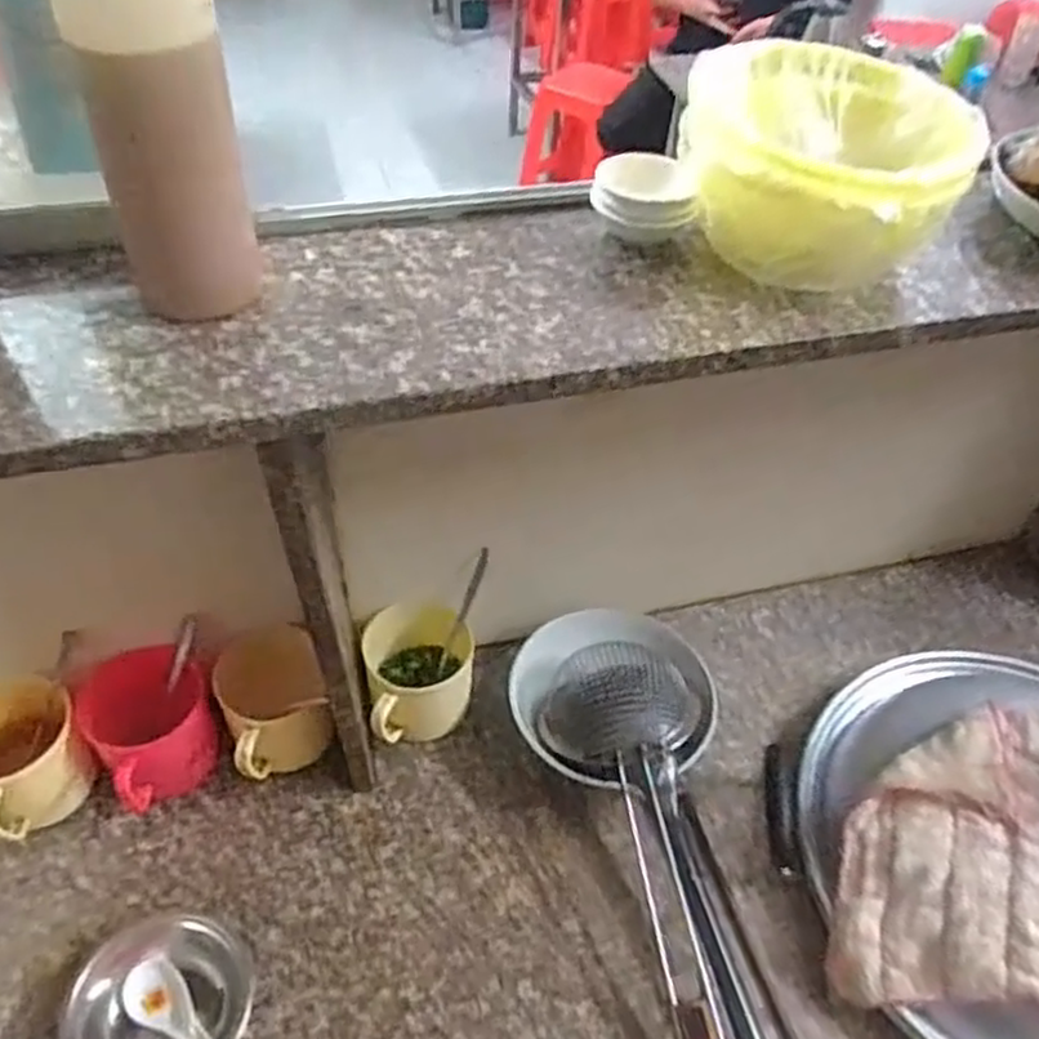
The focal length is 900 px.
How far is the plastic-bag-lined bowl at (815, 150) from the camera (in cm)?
57.0
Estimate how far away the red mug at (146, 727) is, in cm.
76.4
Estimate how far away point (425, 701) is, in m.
0.783
